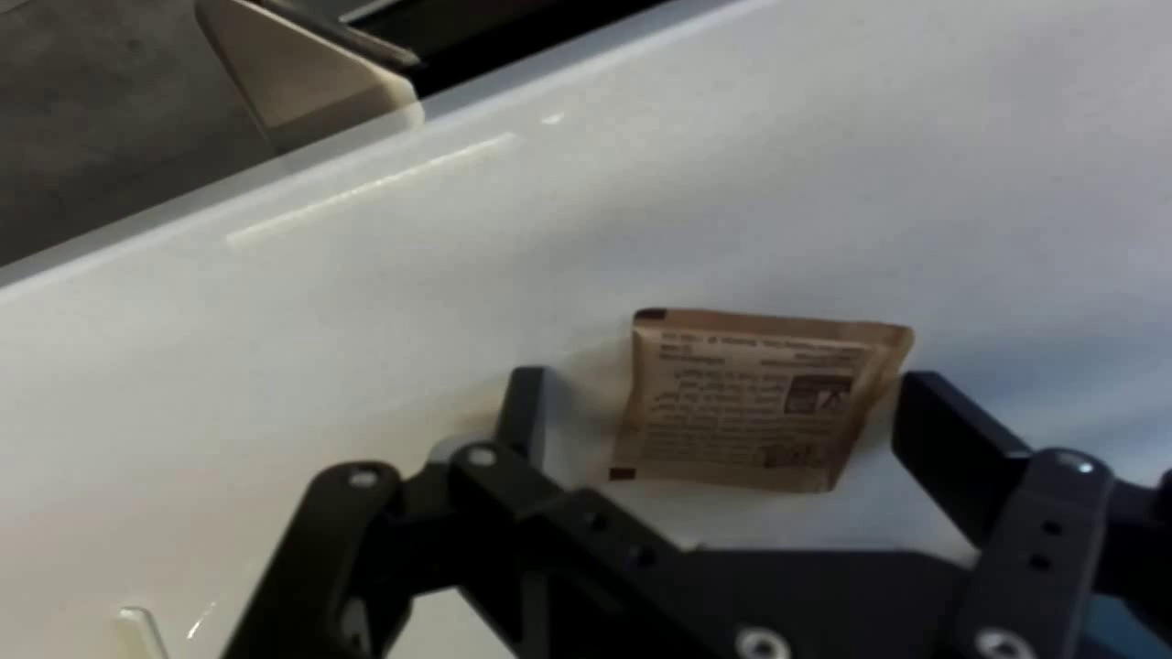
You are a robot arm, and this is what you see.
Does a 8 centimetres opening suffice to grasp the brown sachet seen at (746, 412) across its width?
yes

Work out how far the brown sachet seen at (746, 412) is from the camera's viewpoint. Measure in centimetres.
Looking through the camera, the brown sachet seen at (746, 412) is about 15.3 centimetres away.

